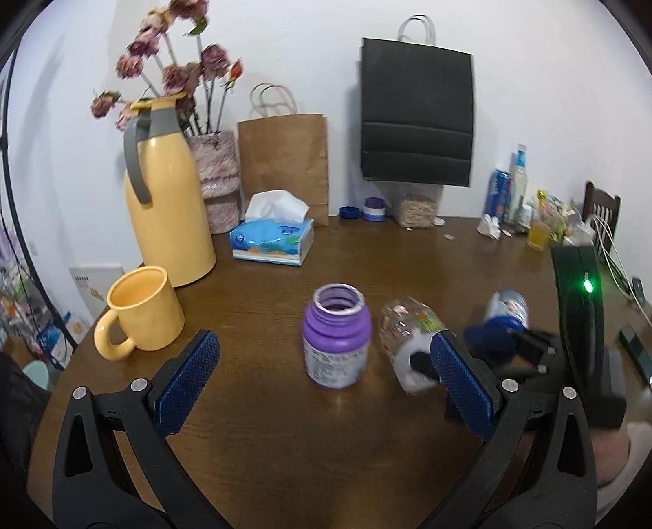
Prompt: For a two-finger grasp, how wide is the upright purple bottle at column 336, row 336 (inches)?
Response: 2.3 in.

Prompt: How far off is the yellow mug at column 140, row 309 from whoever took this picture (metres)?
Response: 0.228 m.

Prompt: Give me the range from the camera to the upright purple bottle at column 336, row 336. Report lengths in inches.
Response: 7.6 in.

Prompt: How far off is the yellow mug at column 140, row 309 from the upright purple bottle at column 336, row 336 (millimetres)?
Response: 222 mm.

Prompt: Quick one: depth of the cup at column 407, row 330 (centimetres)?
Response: 22.4 cm.

